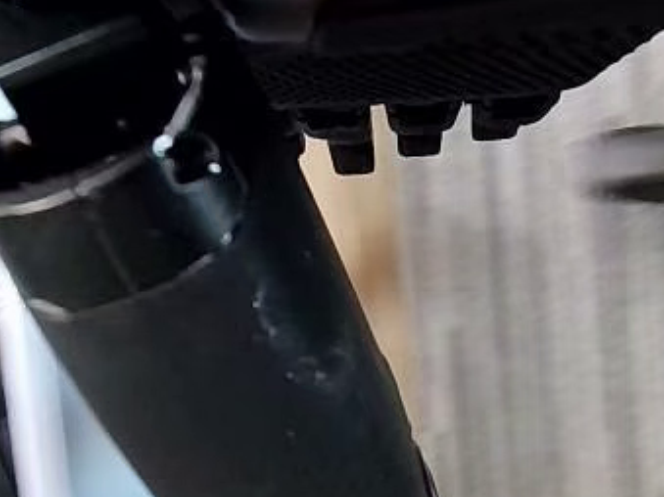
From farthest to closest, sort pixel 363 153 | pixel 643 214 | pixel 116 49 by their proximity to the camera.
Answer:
1. pixel 643 214
2. pixel 363 153
3. pixel 116 49

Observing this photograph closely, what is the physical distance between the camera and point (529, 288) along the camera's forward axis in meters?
0.680

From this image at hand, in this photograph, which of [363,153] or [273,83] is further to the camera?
[363,153]

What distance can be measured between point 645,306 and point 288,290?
619 millimetres

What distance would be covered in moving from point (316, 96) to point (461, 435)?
0.736 metres

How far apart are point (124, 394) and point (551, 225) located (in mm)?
656

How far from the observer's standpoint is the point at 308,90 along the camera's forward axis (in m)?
0.074

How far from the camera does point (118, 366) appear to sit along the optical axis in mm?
64

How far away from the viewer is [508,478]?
694 millimetres

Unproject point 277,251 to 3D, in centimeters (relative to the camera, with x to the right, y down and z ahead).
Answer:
(-0.6, 0.0, 6.4)

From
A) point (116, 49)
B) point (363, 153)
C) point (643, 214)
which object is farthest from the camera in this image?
point (643, 214)

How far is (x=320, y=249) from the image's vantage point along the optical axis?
0.071m

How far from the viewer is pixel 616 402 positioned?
609 mm

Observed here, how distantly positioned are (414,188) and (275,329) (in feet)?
2.473

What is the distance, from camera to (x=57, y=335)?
0.210 ft

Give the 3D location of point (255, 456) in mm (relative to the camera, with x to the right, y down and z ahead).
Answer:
(-9, 25, 69)

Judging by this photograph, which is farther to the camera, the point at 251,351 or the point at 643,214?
the point at 643,214

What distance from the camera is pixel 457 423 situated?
0.749 metres

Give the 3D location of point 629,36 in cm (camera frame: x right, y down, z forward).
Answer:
(2.9, -2.1, 6.0)

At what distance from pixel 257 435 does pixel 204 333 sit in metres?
0.015

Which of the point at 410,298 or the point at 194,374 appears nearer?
the point at 194,374

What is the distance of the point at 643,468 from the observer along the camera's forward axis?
58.8cm
